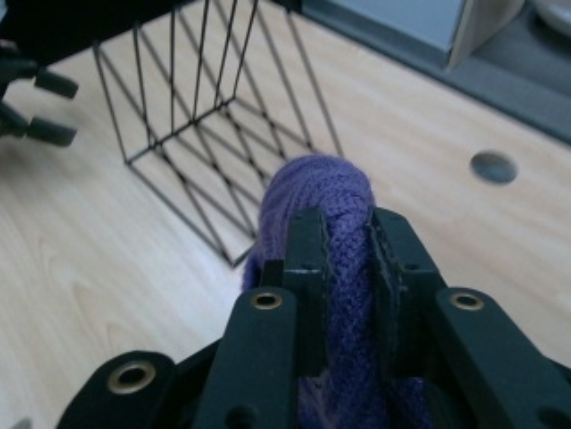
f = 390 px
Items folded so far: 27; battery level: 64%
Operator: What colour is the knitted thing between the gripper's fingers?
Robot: The knitted item is purple.
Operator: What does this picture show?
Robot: It shows a robot gripper grasping a piece of knitted fabric over a wooden-looking tabletop, near a black wire rack.
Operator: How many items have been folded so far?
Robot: 27 items
Operator: From the camera, how far is the purple knit at (318, 192) in centimeters? Return JSON.
Robot: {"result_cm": 12.5}
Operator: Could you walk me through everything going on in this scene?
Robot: A dark two-fingered gripper is holding a bunched-up knitted fabric item above a light wood-grain surface. Behind it is a black wire rack or basket, and part of another dark gripper shows at the left edge. There is also a round hole in the surface on the right, with a grey area beyond it at the top.
Operator: Need depth of the surface at (95, 115) from the camera. Measure in centimeters. Return JSON.
Robot: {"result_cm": 50.2}
